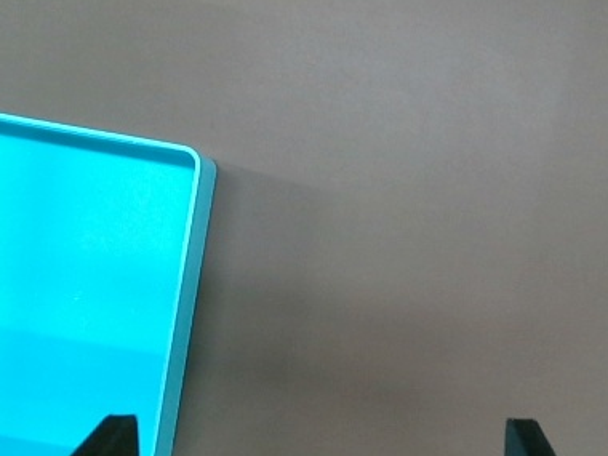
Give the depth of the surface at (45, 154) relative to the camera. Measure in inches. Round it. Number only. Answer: 24
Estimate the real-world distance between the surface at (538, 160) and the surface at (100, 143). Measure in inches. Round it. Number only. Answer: 16
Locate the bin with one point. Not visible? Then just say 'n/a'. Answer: (32, 311)
